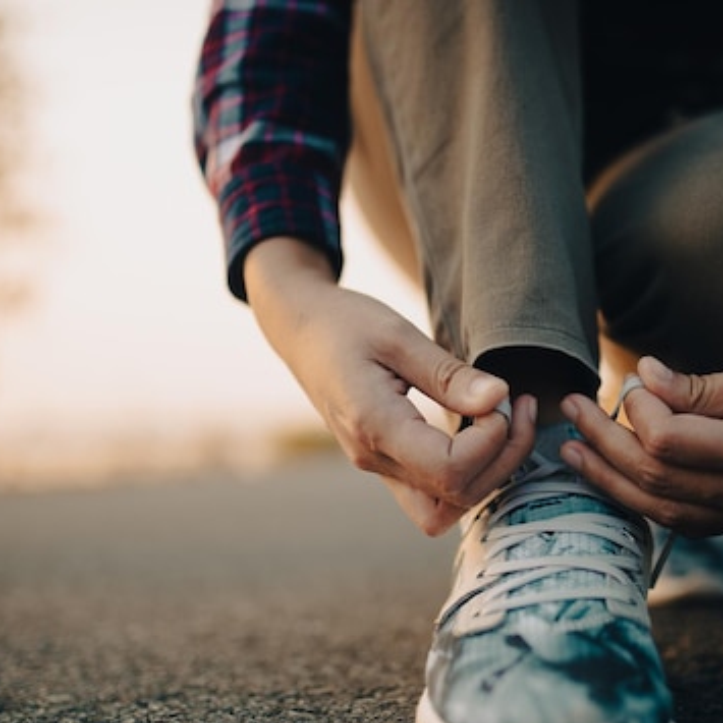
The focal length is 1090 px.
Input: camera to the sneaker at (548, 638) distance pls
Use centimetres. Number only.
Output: 44.2
